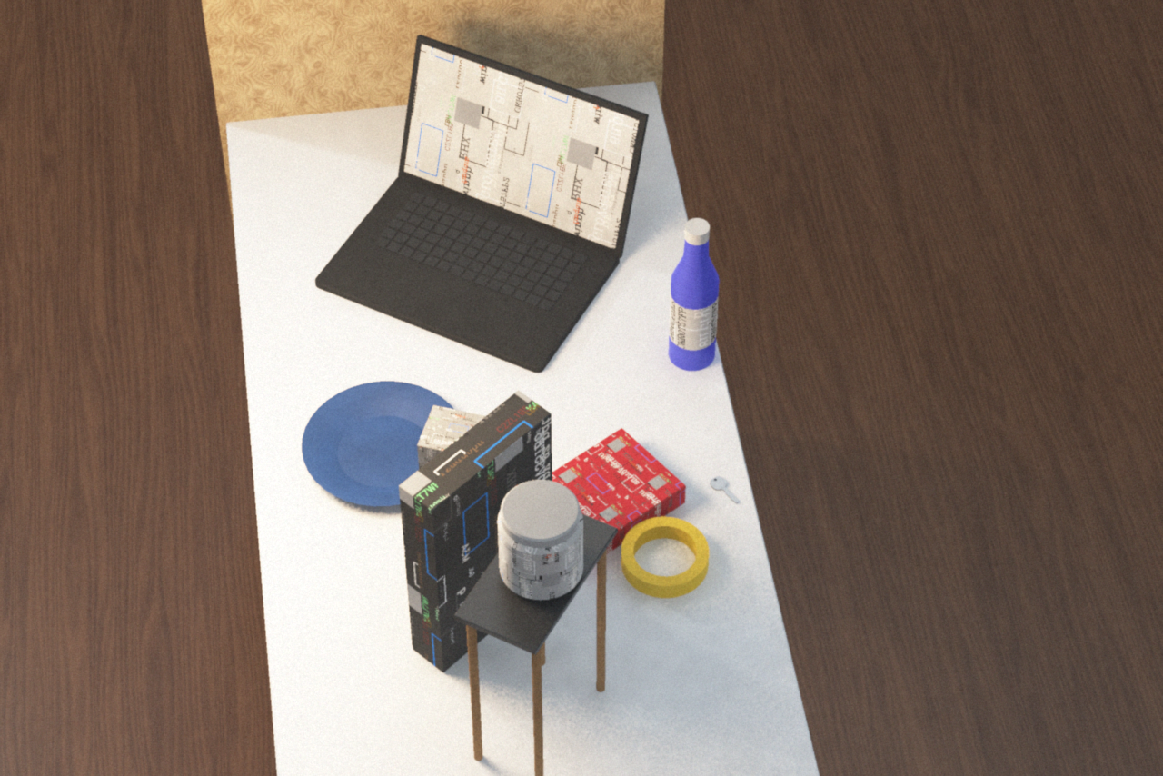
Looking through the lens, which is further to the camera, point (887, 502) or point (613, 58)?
point (887, 502)

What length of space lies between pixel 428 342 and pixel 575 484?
12.91 inches

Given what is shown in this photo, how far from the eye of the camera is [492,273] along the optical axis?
11.551 ft

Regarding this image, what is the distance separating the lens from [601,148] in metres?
3.486

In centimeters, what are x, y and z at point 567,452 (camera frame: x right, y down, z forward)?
(-1.8, 8.1, 333.5)

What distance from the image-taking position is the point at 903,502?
4259 millimetres

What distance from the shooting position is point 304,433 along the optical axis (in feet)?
10.919

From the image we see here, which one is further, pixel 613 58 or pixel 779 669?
pixel 613 58

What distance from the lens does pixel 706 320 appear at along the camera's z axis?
335.8 cm

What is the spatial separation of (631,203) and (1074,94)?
1.644 m

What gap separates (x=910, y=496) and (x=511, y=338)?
3.450 ft

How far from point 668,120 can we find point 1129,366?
96.1 centimetres

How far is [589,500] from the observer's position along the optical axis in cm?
324.2

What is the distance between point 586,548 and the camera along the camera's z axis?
113.23 inches

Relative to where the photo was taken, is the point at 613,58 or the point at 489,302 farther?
the point at 613,58

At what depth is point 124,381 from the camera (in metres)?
4.431

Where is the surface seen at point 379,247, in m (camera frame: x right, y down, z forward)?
(-0.268, -0.186, 3.554)

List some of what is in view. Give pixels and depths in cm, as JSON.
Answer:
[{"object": "box", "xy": [465, 518], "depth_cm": 295.5}]
